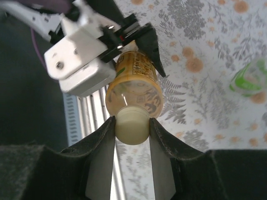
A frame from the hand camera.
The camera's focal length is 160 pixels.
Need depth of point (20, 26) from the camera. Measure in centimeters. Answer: 57.0 cm
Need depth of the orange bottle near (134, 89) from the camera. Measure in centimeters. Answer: 16.3 cm
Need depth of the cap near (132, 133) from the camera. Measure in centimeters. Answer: 13.5 cm
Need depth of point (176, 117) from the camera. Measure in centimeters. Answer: 42.9 cm
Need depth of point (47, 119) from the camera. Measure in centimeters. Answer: 48.2 cm
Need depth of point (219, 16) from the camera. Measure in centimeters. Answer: 47.0 cm
